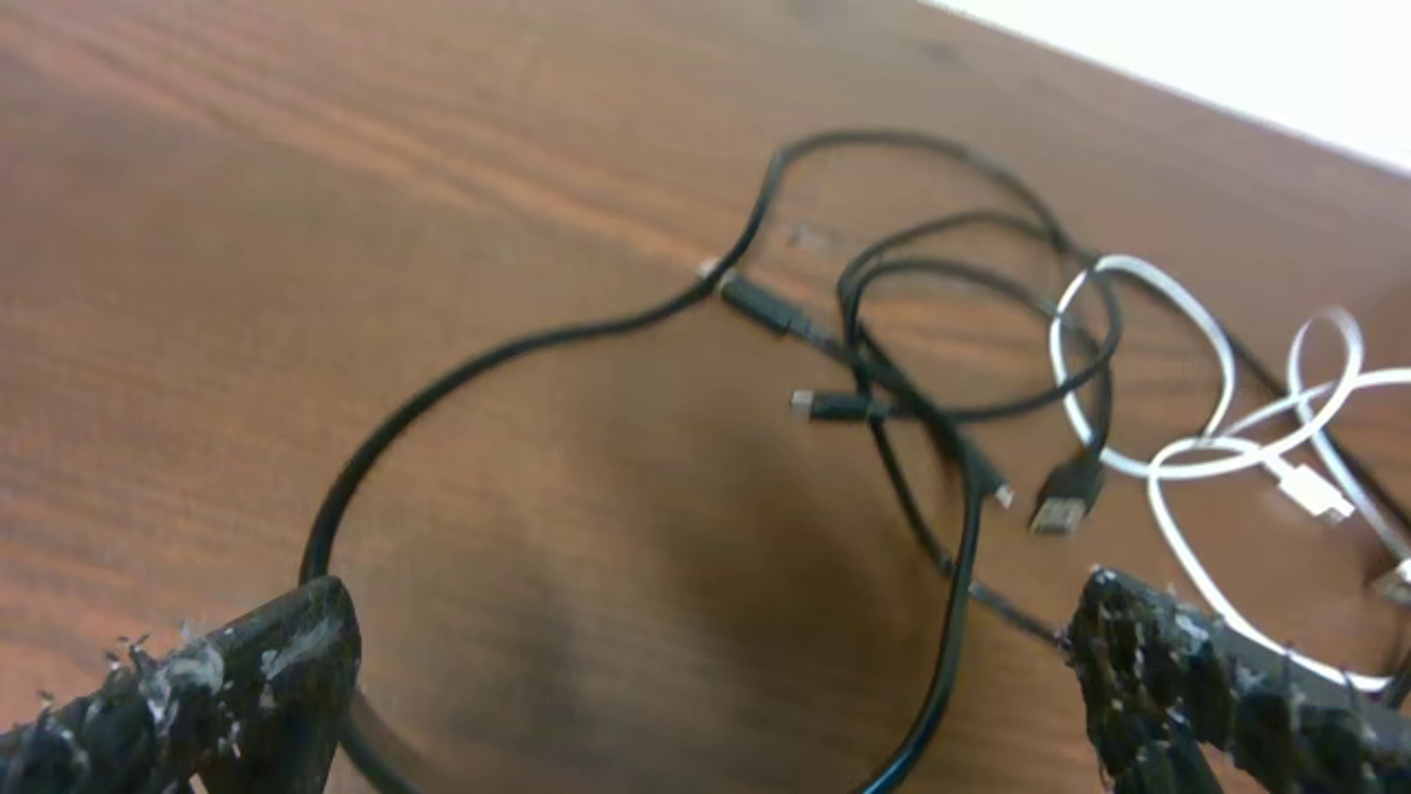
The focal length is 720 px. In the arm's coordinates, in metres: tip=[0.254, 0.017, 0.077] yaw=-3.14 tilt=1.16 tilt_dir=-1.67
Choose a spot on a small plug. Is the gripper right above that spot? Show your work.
Small plug: at (1070, 488)
Spot straight below the gripper: below the image
Error right in the image ≈ 0.146 m
Error up in the image ≈ 0.099 m
Image right, in the arm's axes = (cos(yaw), sin(yaw)) = (cos(-3.14), sin(-3.14)) = (-1.000, -0.002)
Image up, in the arm's axes = (-sin(yaw), cos(yaw)) = (0.002, -1.000)
Move = error right × image right + error up × image up = 0.146 × (-1.000, -0.002) + 0.099 × (0.002, -1.000) = (-0.146, -0.099) m
Target = tip + move = (0.254, 0.017) + (-0.146, -0.099) = (0.108, -0.082) m
Length of the move = √((-0.146)² + (-0.099)²) = 0.176 m
Lined up (within 0.02 m)? 0.176 ≥ 0.02, so no
